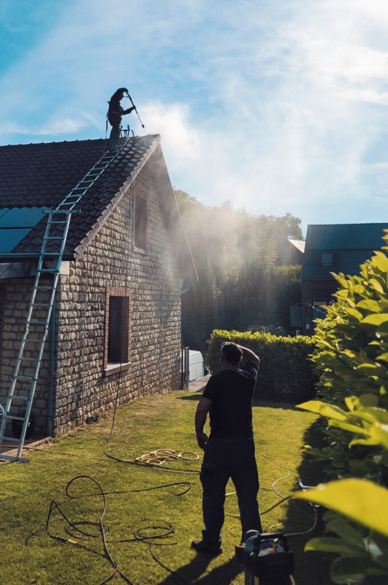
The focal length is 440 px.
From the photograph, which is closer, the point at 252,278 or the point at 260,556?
the point at 260,556

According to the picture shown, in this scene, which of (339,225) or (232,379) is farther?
(339,225)

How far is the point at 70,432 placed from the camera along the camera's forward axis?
8672 millimetres

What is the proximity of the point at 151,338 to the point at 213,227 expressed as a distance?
26960 mm

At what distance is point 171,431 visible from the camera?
9.00 meters

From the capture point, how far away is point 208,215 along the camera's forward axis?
4116 cm

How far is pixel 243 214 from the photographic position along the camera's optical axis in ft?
153

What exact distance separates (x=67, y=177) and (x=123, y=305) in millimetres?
3637

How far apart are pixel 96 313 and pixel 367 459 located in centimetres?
840

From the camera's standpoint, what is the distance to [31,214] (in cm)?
969

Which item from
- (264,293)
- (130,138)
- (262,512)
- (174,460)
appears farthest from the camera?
(264,293)

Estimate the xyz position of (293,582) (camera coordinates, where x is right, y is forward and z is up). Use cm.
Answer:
(81, 360, -238)

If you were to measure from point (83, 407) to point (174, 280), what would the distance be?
7.35 m

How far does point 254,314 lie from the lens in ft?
107

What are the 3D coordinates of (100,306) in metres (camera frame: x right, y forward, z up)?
(-2.16, 10.12, -0.32)

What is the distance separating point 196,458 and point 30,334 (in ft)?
12.7

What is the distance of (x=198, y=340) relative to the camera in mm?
31531

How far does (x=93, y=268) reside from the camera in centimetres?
985

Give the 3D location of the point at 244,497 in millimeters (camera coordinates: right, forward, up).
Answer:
(488, 4215, -1973)

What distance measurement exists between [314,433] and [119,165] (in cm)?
804

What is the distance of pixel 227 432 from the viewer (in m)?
4.23

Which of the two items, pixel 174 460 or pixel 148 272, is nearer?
pixel 174 460

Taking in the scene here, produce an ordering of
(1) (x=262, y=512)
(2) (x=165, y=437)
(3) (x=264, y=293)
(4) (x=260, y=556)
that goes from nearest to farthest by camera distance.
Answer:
(4) (x=260, y=556)
(1) (x=262, y=512)
(2) (x=165, y=437)
(3) (x=264, y=293)
